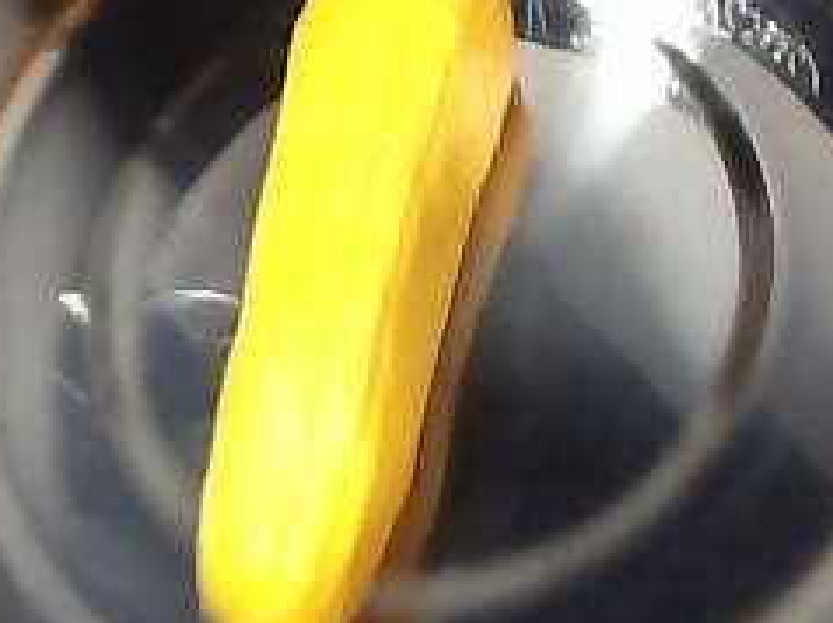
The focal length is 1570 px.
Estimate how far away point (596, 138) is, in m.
0.33
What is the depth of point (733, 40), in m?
0.30
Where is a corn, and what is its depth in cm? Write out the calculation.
Position in the image: (397, 71)
Endpoints: (245, 286), (441, 326)
Span in the image = sqrt((441 - 245)^2 + (326 - 286)^2) = 200 px
True span: about 3.4 cm
Distance from the camera = focal length * true span / span in the image = 1570 * 3.4 / 200 = 26.7 cm
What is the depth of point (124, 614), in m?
0.30
